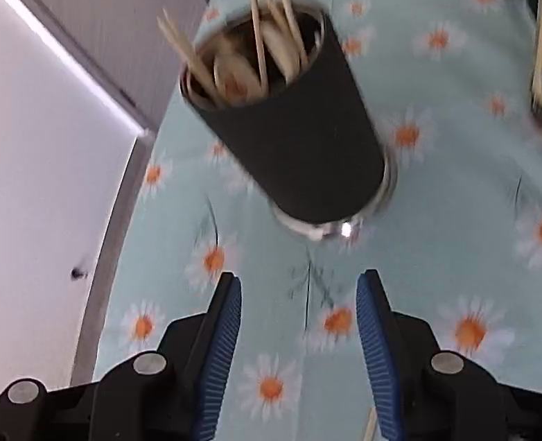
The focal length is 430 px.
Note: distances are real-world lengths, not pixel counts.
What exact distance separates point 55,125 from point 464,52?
1.570 m

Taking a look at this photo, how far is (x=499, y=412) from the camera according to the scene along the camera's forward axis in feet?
0.201

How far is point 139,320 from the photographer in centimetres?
39.9

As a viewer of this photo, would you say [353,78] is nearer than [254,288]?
Yes

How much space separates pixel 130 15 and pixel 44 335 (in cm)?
122.5

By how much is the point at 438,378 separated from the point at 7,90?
1.656 meters

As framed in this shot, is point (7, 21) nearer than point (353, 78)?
No

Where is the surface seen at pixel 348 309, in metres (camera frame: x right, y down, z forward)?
(0.059, 0.069, 0.318)

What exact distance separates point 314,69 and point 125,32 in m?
1.429

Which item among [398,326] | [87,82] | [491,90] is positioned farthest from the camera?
[87,82]

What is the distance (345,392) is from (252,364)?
0.080 meters

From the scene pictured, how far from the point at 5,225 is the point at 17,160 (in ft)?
0.789

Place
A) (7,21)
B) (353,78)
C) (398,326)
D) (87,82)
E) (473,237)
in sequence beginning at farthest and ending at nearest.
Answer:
(87,82) > (7,21) > (473,237) > (353,78) > (398,326)

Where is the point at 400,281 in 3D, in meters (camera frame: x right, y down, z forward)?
(0.097, 0.047, 0.310)

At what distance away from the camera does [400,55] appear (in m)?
0.411

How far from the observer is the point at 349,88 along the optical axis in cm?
26.3

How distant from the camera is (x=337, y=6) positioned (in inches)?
19.52

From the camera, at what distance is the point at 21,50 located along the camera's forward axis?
1325 mm

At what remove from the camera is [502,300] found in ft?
0.877

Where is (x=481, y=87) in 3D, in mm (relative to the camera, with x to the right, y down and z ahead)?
(197, -122, 350)

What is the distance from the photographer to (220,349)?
0.092m

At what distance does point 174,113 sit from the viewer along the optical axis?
528mm

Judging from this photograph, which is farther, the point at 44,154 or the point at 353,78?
the point at 44,154
